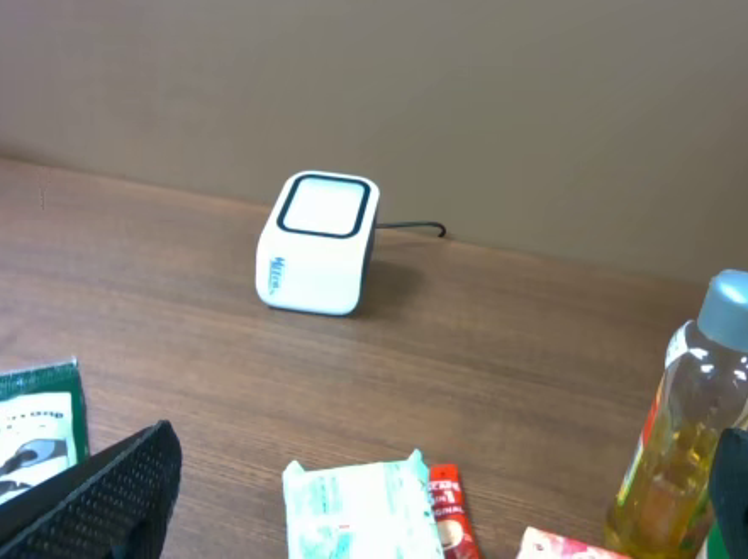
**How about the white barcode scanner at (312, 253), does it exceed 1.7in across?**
Yep.

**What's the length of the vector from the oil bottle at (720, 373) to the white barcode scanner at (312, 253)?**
12.6in.

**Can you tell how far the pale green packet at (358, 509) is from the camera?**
10.4in.

